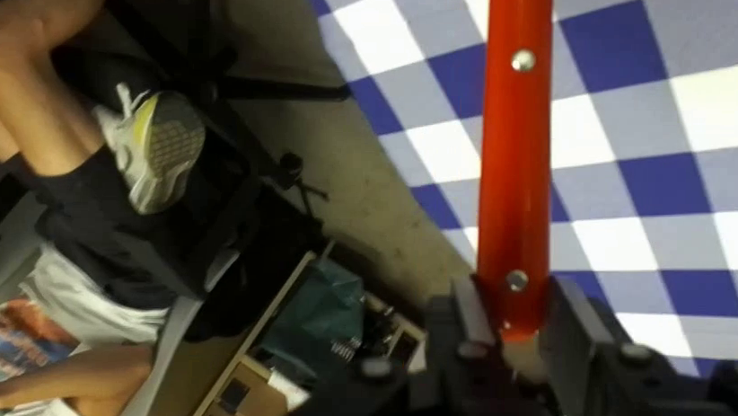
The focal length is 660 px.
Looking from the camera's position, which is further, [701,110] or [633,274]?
[633,274]

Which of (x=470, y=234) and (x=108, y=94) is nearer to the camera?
(x=470, y=234)

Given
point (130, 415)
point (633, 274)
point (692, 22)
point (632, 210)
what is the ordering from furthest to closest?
1. point (130, 415)
2. point (633, 274)
3. point (632, 210)
4. point (692, 22)

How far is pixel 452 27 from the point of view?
35.7 centimetres

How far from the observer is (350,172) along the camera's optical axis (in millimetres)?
1792

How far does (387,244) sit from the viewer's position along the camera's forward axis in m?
1.95

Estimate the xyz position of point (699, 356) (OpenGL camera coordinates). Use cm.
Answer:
(22.6, -10.1, -43.8)

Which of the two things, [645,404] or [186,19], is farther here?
[186,19]

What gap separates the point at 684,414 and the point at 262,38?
5.219 feet

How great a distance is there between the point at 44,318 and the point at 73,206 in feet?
1.13

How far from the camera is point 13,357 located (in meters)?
1.34

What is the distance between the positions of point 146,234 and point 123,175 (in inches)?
4.58

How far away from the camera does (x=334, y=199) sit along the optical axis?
6.299 ft

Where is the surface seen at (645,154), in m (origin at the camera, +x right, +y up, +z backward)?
(0.148, 0.028, -0.350)

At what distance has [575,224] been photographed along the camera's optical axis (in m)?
0.41

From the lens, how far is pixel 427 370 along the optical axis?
0.413 feet

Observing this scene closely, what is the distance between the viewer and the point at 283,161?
1878mm

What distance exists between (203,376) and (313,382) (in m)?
0.30

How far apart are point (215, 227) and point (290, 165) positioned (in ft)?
1.98

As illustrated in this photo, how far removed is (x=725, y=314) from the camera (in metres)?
0.40

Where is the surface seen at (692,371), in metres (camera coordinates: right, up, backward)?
(0.228, -0.115, -0.452)

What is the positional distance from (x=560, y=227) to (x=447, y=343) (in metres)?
0.30

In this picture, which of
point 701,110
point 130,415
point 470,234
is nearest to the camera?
point 701,110
